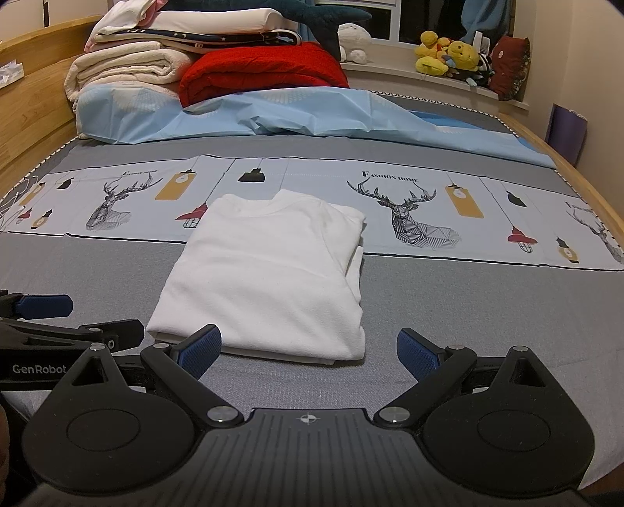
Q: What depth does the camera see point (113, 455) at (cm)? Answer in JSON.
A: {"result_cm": 3.7}
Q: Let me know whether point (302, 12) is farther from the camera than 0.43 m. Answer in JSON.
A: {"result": true}
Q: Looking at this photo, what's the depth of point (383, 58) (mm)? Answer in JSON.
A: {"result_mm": 1394}
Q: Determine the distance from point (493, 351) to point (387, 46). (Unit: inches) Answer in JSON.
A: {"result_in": 82.0}
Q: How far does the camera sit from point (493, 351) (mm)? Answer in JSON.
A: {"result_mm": 296}
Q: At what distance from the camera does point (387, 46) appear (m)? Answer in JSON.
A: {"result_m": 1.583}
